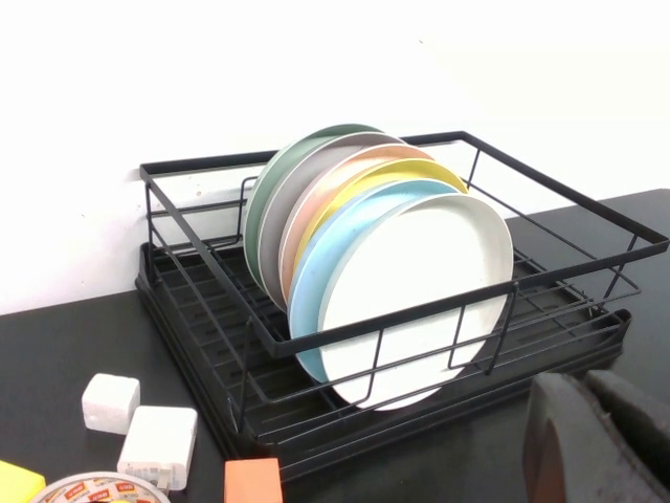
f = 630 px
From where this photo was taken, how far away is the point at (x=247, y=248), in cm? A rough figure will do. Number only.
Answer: 58
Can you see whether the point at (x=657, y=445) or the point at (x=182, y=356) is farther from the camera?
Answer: point at (x=182, y=356)
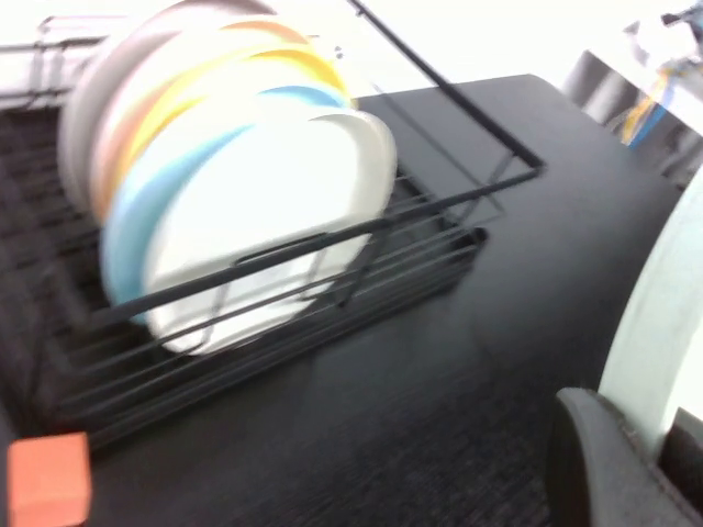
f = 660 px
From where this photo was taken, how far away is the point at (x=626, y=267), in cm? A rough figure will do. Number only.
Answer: 75
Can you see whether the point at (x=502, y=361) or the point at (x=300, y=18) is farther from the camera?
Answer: point at (x=300, y=18)
